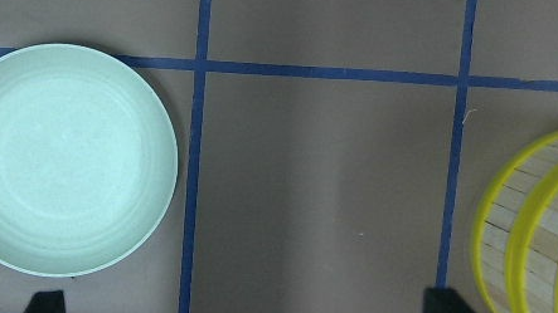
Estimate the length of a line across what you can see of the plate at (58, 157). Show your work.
Actual size ≈ 20.1 cm
Edge pixels: (57, 44), (57, 277)
Apparent size = 277 − 44 = 233 px
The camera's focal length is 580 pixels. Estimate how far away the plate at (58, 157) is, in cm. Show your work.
Depth = focal length × actual size / apparent size = 580 × 20.1 / 233 = 50.0 cm
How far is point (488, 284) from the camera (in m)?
0.53
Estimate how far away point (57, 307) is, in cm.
13.9
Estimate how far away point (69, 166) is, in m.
0.52
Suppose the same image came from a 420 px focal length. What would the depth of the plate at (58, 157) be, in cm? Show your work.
Depth = focal length × actual size / apparent size = 420 × 20.1 / 233 = 36.2 cm
